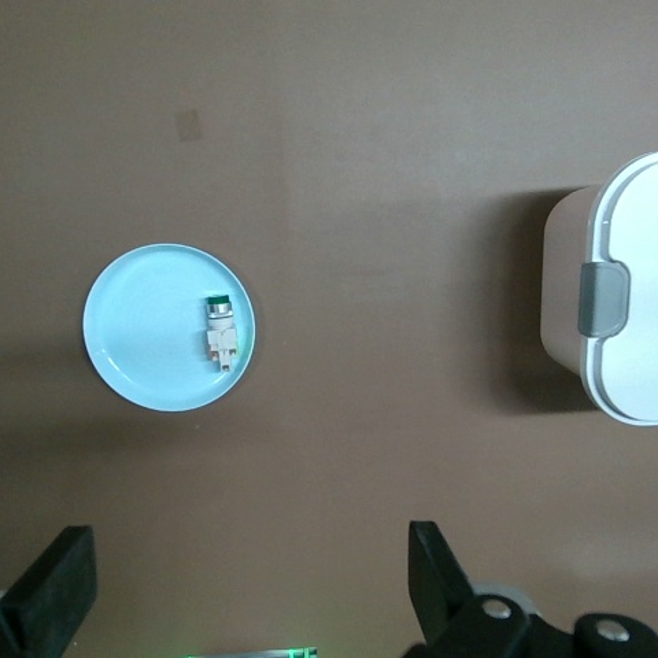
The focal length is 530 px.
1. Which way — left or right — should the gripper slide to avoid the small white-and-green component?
right
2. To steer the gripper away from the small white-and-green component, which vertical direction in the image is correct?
down
